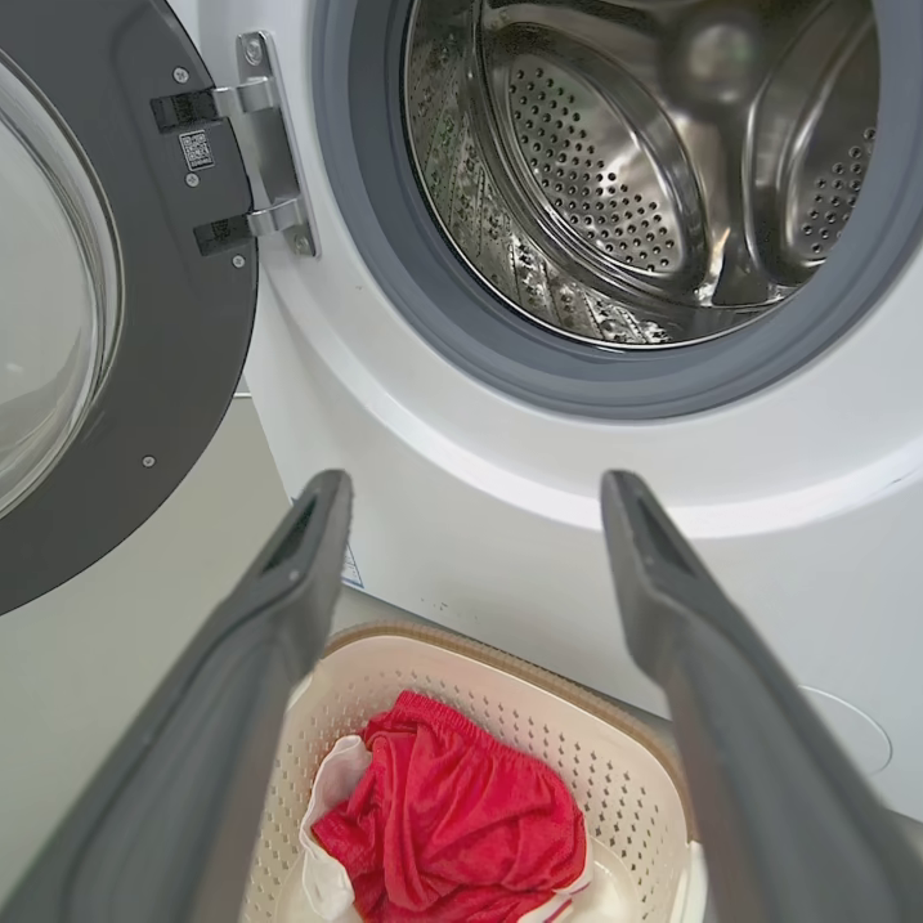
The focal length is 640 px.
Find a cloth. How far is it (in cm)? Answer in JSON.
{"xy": [453, 837], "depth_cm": 43.1}
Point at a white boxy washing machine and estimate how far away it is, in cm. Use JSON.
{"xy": [797, 204], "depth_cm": 62.8}
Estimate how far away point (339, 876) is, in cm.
42.0
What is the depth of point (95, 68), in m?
0.335
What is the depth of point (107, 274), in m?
0.373
